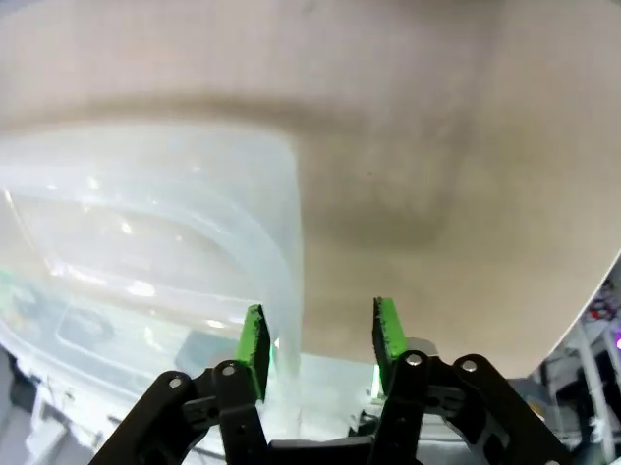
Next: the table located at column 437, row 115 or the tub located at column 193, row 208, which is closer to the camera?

table

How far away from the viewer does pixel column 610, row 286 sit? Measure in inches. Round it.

46

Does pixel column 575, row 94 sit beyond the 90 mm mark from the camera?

yes

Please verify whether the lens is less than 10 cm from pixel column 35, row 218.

no

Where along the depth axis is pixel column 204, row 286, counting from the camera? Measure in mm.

258

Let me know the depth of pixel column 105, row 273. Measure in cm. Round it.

27

